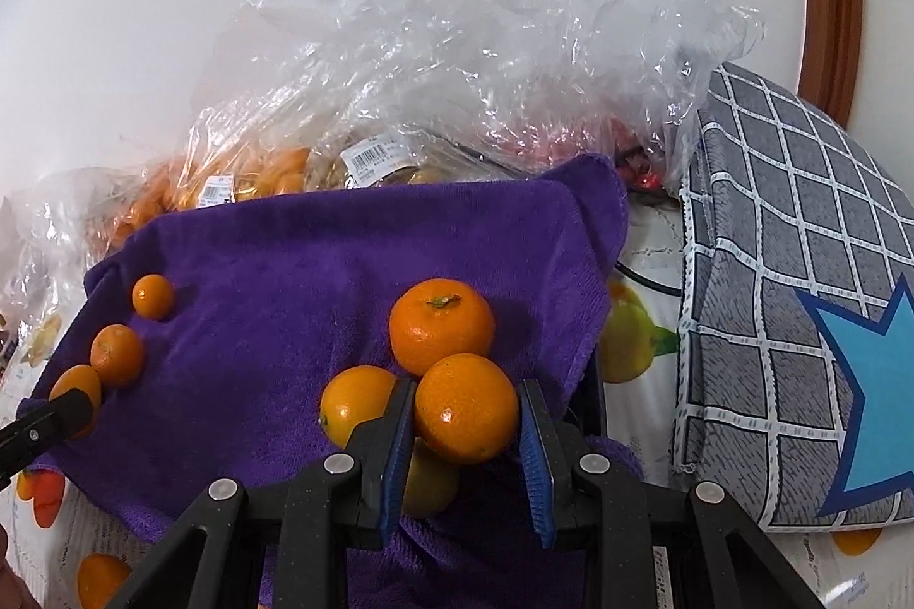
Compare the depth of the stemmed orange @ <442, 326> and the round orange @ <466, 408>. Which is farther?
The stemmed orange
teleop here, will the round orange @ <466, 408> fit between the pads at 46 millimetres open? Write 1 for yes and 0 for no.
1
